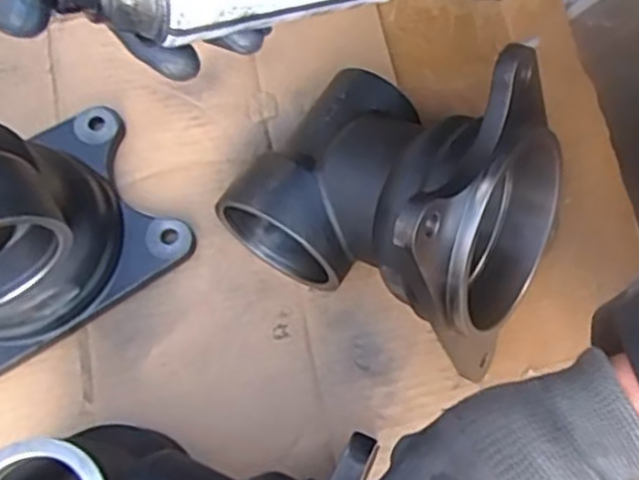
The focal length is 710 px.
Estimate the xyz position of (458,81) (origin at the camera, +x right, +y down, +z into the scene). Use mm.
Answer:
(123, -139, 608)

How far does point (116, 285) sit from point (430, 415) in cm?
25.0

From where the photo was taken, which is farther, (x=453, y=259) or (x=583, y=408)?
(x=453, y=259)

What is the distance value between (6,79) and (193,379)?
300mm

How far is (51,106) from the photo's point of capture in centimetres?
62.2

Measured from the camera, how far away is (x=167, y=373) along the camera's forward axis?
1.822 feet

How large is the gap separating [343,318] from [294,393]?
0.066m

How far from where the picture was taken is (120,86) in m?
0.625

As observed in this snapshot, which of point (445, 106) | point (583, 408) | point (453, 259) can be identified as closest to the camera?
point (583, 408)

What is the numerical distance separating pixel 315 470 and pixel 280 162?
8.64 inches

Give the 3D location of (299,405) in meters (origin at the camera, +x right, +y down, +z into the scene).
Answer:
(-0.011, 0.121, 0.538)

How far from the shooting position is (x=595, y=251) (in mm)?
550

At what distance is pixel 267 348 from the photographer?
0.554 metres

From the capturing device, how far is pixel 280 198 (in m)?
0.476

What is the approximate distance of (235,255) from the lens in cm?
57.4

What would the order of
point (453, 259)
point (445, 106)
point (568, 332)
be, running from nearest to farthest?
point (453, 259) < point (568, 332) < point (445, 106)

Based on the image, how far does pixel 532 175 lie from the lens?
50.2 cm

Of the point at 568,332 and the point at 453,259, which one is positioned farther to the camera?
the point at 568,332

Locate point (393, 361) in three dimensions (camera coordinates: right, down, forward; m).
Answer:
(0.058, 0.091, 0.541)

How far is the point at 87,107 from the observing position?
24.50 inches

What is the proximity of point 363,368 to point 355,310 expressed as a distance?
0.045m

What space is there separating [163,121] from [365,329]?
24.4 centimetres
